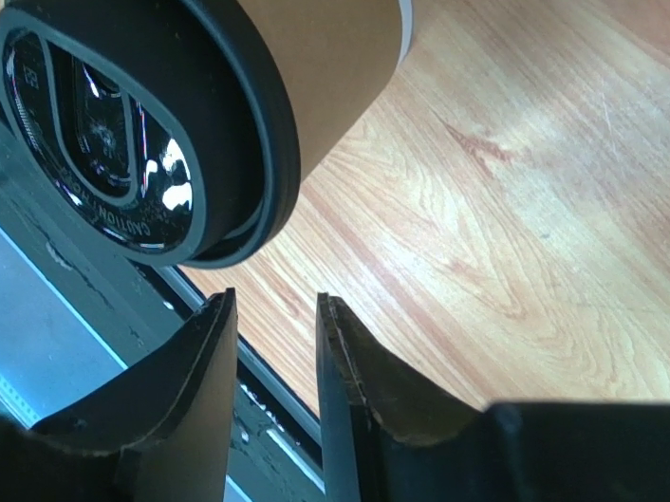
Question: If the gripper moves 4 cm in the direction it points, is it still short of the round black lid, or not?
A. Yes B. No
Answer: B

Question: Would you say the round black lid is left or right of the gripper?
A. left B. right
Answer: A

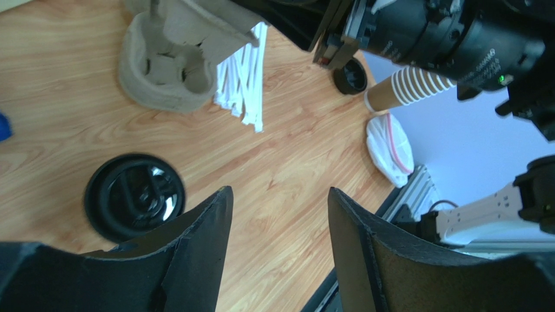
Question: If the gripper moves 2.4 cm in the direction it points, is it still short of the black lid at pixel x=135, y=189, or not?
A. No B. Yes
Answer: B

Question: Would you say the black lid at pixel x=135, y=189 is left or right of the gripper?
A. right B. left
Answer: B

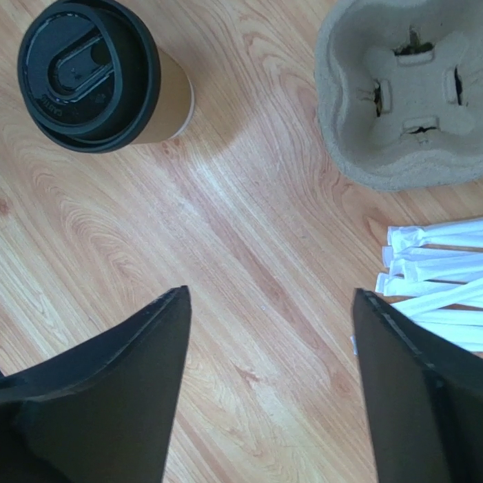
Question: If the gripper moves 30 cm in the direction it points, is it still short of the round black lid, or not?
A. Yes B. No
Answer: B

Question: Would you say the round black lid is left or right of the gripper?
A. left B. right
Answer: A

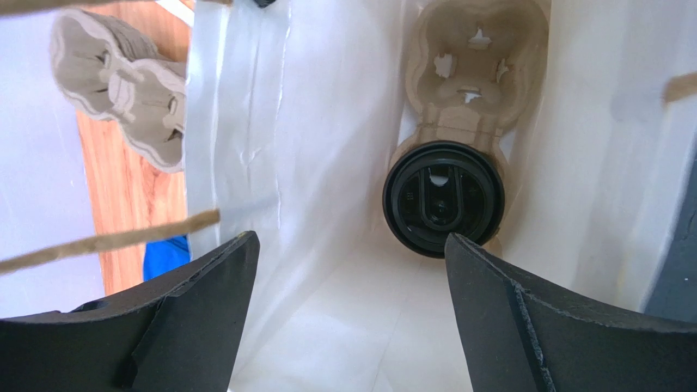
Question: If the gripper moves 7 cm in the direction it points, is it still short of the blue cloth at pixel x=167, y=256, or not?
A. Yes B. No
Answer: A

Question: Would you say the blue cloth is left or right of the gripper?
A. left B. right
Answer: A

